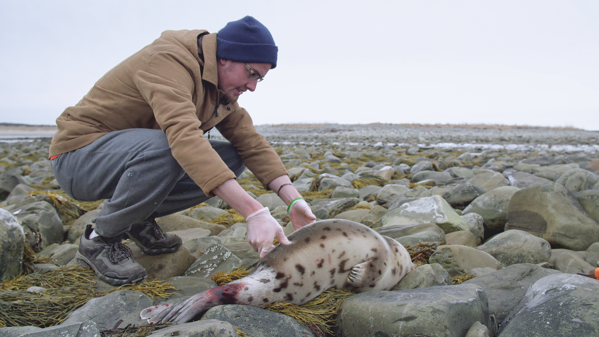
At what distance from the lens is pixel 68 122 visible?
8.11 feet

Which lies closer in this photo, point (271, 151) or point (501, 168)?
point (271, 151)

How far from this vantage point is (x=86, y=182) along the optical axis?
2.46 m

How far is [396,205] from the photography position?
4.17m

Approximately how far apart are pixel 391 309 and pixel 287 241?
0.65m

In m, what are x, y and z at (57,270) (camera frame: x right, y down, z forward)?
(-1.65, 0.69, 2.63)

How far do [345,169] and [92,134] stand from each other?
6230mm

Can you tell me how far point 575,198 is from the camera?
370cm

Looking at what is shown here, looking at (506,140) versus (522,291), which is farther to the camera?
(506,140)

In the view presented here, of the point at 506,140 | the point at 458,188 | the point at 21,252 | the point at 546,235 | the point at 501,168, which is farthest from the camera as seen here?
the point at 506,140

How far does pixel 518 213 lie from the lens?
3743mm

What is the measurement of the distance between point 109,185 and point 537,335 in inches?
94.7

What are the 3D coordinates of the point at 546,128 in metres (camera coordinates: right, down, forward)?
(21.18, -3.42, 33.10)

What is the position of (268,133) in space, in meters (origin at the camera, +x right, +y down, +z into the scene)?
(-2.37, -2.63, 29.09)

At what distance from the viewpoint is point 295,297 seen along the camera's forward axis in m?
2.13

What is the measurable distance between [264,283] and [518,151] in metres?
14.2

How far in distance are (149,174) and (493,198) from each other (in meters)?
3.44

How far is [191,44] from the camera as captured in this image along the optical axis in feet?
7.82

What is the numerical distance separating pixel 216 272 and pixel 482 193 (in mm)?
3570

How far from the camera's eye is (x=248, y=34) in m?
2.38

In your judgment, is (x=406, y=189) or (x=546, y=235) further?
(x=406, y=189)

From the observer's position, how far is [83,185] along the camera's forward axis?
2491 mm

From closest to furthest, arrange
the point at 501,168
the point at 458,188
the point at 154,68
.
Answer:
1. the point at 154,68
2. the point at 458,188
3. the point at 501,168
